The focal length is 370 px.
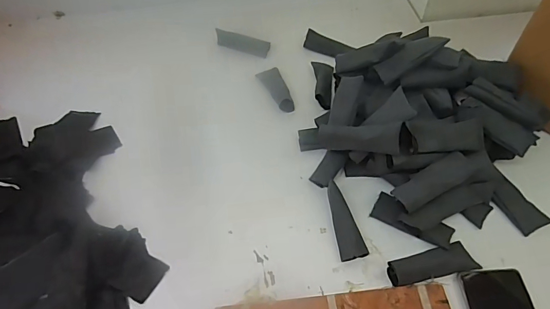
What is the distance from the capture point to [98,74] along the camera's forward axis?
0.74 meters

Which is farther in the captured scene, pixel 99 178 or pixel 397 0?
pixel 397 0

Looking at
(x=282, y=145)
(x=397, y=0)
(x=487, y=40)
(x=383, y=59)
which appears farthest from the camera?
(x=397, y=0)

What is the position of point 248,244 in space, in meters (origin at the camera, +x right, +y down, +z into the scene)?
(-0.036, 0.121, 0.505)

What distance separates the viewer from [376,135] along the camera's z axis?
0.48 metres

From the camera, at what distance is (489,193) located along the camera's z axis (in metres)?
0.52

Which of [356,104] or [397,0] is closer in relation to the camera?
[356,104]

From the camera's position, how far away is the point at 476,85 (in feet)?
1.75

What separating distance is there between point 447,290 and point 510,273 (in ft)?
0.27

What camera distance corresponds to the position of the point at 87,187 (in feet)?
1.83

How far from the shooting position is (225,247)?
50.4cm

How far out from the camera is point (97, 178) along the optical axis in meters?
0.57

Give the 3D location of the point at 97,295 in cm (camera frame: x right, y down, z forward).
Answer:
(-21.6, 17.1, 45.5)

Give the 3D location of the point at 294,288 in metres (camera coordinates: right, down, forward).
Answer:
(0.024, 0.166, 0.465)

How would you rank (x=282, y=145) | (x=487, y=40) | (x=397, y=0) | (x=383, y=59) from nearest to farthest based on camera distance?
(x=383, y=59) → (x=282, y=145) → (x=487, y=40) → (x=397, y=0)

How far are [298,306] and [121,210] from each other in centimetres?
29.1

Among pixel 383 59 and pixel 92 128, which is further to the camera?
pixel 92 128

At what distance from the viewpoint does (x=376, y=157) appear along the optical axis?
0.52 meters

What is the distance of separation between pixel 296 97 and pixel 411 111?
8.90 inches

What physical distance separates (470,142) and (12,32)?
3.132ft

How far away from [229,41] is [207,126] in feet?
0.65

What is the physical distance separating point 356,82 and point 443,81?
5.65 inches

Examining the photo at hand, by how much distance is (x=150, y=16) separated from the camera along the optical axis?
2.820 feet
